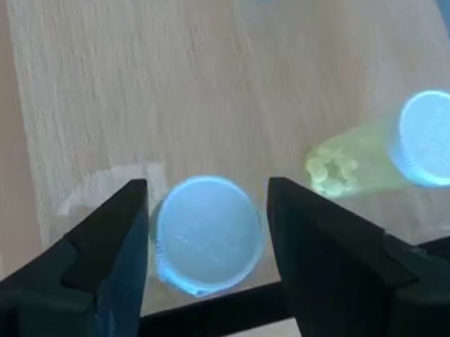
To center the yellowish bottle near 205,233 on the tool axis, the gripper moves 0.0 inches left and 0.1 inches down.
The depth of the yellowish bottle near 205,233 is 4.0 inches.
